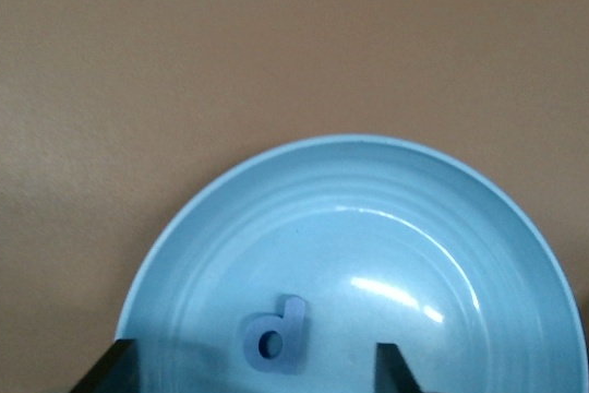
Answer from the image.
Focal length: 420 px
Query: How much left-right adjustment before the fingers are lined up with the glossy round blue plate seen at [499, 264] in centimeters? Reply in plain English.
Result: Estimate: 11.0cm to the right.
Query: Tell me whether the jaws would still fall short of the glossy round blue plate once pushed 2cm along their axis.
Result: yes
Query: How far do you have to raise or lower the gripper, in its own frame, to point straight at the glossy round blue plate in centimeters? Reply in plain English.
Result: Estimate: 3.2cm up.
